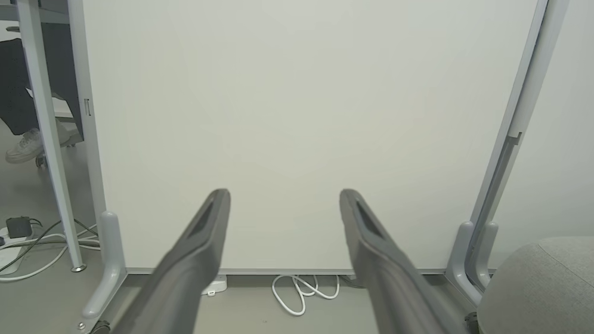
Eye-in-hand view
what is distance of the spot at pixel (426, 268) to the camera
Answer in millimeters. About 863 millimeters.
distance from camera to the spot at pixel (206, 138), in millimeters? About 668 millimeters.
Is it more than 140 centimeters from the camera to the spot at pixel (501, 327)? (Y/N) N.
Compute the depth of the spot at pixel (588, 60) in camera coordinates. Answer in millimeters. About 695 millimeters.
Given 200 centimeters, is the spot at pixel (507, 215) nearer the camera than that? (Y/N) Y.
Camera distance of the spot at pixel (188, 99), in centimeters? About 63.7 centimeters.
